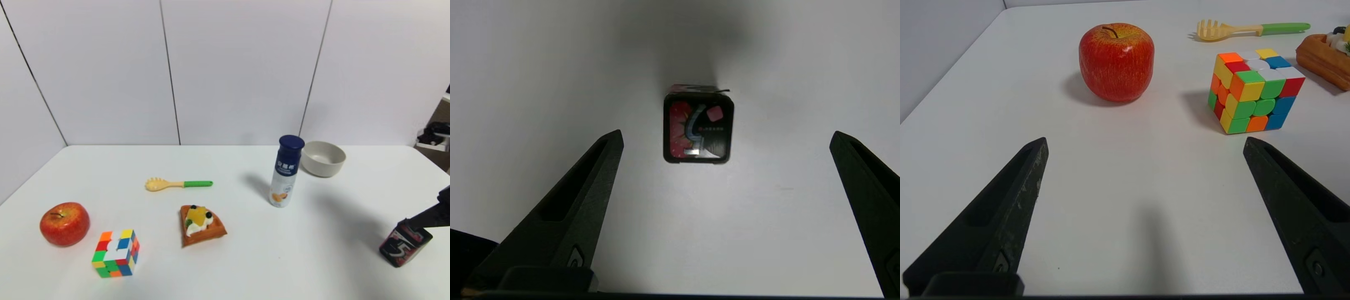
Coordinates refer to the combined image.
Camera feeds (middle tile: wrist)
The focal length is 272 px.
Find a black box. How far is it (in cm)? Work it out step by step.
Position in the image: (697, 127)
Edge pixels: (662, 123), (732, 125)
Size in pixels = sqrt((732 - 662)**2 + (125 - 123)**2) = 70 px
Real size ~ 4.2 cm
Depth = focal length * real size / size in pixels = 272 * 4.2 / 70 = 16.3 cm
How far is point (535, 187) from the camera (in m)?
0.247
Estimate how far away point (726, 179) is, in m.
0.266
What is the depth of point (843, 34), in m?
0.239
